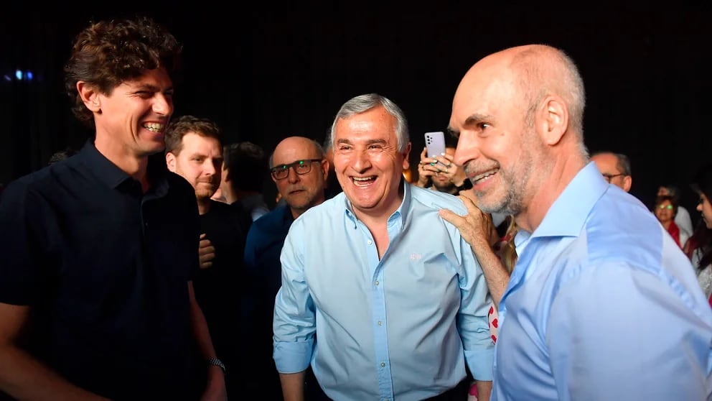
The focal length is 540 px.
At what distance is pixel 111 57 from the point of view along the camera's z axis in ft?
4.30

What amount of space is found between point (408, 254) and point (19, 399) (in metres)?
1.11

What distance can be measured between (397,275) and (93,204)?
919mm

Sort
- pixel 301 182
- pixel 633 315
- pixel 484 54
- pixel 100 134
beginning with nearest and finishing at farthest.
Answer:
pixel 633 315 → pixel 100 134 → pixel 301 182 → pixel 484 54

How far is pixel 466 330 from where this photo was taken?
70.1 inches

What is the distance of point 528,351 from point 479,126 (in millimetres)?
444

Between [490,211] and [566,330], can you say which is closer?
[566,330]

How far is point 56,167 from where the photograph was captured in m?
1.26

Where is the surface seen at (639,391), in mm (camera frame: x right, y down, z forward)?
(384, 258, 730)

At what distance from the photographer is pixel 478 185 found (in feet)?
3.73

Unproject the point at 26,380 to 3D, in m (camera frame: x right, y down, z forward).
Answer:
(-0.67, 0.37, 1.10)

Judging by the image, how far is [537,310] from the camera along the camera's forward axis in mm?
892

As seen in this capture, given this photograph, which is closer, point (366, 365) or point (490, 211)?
point (490, 211)

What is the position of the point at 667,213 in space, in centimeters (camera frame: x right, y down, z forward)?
(274, 12, 473)

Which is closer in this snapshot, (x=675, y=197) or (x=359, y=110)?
(x=359, y=110)

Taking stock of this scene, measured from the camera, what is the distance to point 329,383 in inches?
69.4

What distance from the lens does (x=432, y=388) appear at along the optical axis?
168 cm

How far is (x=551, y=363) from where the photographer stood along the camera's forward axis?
841 mm

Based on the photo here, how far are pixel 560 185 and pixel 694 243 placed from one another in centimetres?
233

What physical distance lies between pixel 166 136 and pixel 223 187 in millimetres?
1118

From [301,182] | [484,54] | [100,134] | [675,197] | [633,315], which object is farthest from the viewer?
[484,54]

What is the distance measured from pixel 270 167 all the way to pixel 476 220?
138 cm

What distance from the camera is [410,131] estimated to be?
6.80m
